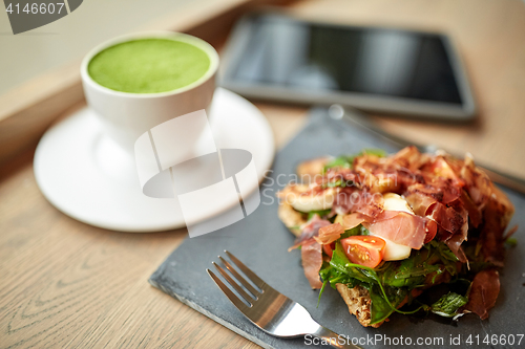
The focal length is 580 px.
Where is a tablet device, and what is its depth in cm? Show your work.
Position in the image: (345, 67)
Edge pixels: (226, 50), (467, 84)
Span in the image = sqrt((467 - 226)^2 + (84 - 50)^2) = 243 px
Actual span: about 21.5 cm
Distance = focal length * actual span / span in the image = 580 * 21.5 / 243 = 51.3 cm
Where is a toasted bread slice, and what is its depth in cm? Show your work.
Position in the image: (358, 303)
Edge pixels: (343, 284), (375, 327)
Span in the image = sqrt((375 - 343)^2 + (327 - 284)^2) = 54 px
Actual span: about 2.8 cm
Distance = focal length * actual span / span in the image = 580 * 2.8 / 54 = 30.1 cm
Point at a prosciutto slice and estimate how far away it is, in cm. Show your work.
Position in the image: (403, 228)
Edge pixels: (362, 223), (435, 233)
Span in the image = sqrt((435 - 362)^2 + (233 - 223)^2) = 74 px
Actual span: about 3.8 cm
Distance = focal length * actual span / span in the image = 580 * 3.8 / 74 = 29.8 cm
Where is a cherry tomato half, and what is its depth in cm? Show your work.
Position in the image: (364, 249)
Edge pixels: (341, 244), (383, 253)
Span in the image = sqrt((383 - 341)^2 + (253 - 244)^2) = 43 px
Actual span: about 2.2 cm
Distance = focal length * actual span / span in the image = 580 * 2.2 / 43 = 29.7 cm
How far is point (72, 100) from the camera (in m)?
0.432
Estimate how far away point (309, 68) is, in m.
0.507
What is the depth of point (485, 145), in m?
0.443
